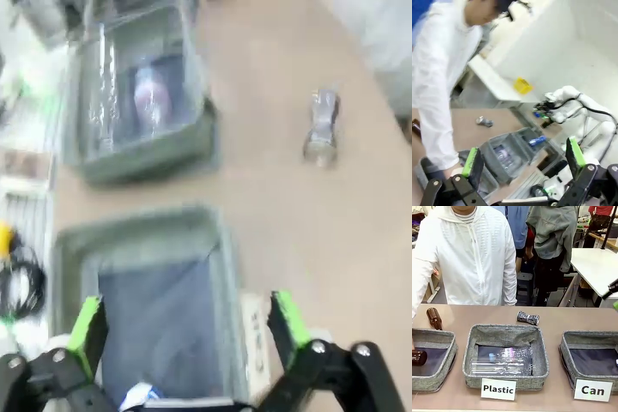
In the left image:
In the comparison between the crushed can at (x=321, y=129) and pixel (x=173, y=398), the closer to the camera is pixel (x=173, y=398).
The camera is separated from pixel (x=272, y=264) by 0.396 m.
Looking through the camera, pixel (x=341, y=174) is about 0.428 m away.
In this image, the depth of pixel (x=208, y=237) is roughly 0.399 m.
